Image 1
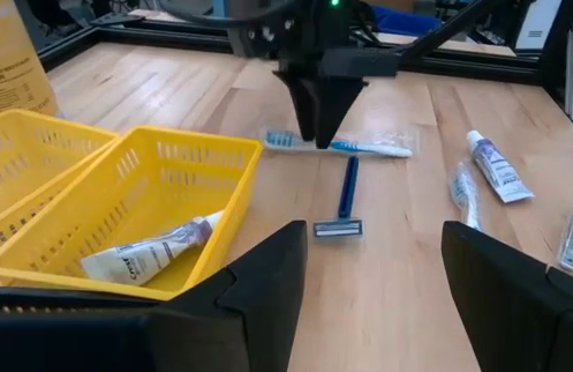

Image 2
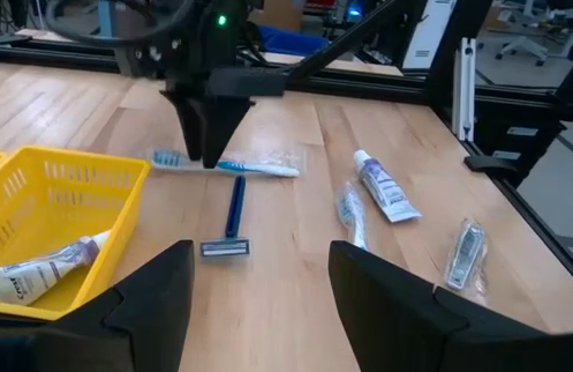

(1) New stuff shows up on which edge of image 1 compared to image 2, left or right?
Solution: Left
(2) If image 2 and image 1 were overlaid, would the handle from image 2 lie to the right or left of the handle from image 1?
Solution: Left
